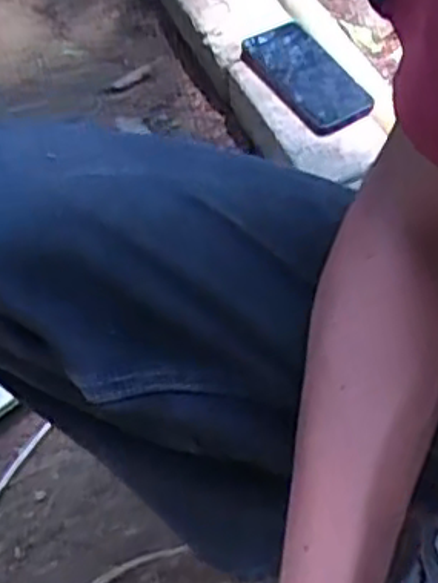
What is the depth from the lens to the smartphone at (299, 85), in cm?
97.5
